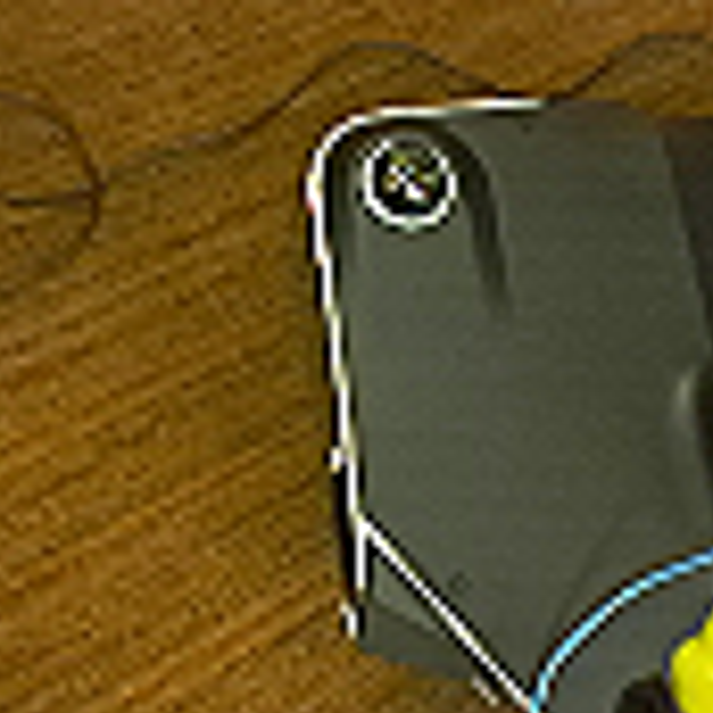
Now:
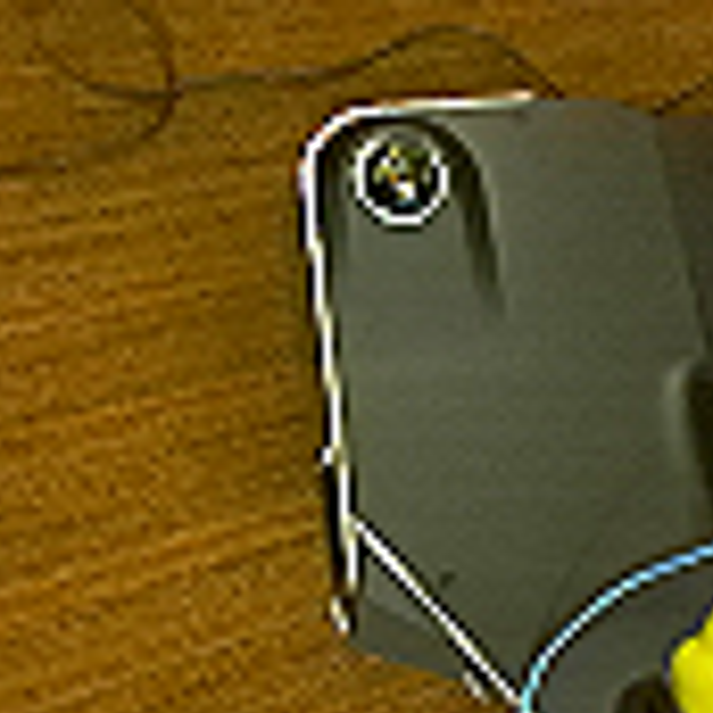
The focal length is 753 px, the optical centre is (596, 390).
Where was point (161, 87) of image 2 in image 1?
[84, 183]
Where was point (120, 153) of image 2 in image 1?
[62, 261]
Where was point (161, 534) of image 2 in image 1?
[212, 627]
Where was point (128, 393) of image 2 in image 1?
[140, 500]
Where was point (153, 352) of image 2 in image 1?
[152, 453]
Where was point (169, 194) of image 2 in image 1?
[123, 291]
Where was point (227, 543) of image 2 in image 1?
[278, 618]
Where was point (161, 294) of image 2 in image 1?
[144, 394]
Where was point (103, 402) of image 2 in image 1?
[118, 515]
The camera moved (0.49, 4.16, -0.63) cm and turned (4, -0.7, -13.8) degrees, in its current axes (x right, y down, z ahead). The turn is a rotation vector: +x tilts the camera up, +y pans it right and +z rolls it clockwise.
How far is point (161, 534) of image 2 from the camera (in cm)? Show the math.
Match in image 1: (212, 627)
Lens distortion: small
With the camera's turn undone = (212, 627) rotated by (-4, 0.7, 13.8) degrees = (164, 584)
Disparity in y = 584 - 534 = 50 px
Pixels from centre = 584 - 390 = 194 px
Depth = (focal length * move down - pixels from centre * move ahead) / disparity = (753 * 4.16 - 194 * (-0.63)) / 50 = (3132.48 - (-122.22)) / 50 = 3254.7 / 50 = 65.1 cm
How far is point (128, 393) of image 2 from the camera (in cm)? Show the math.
Match in image 1: (140, 500)
Lens distortion: small
With the camera's turn undone = (140, 500) rotated by (-4, 0.7, 13.8) degrees = (130, 441)
Disparity in y = 441 - 393 = 48 px
Pixels from centre = 441 - 390 = 51 px
Depth = (focal length * move down - pixels from centre * move ahead) / disparity = (753 * 4.16 - 51 * (-0.63)) / 48 = (3132.48 - (-32.13)) / 48 = 3164.61 / 48 = 65.9 cm
